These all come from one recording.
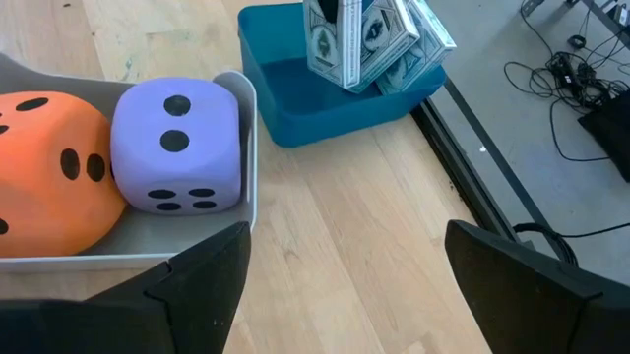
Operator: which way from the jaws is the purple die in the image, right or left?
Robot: left
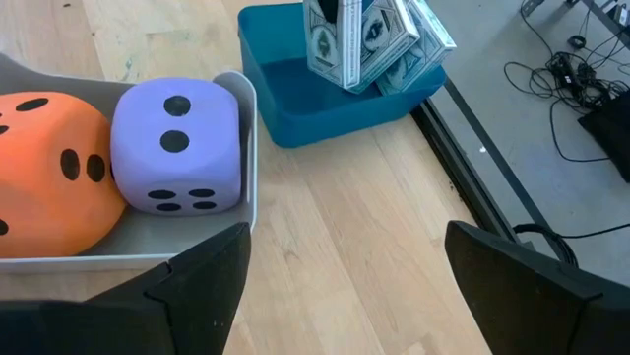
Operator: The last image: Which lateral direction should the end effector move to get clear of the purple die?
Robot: right
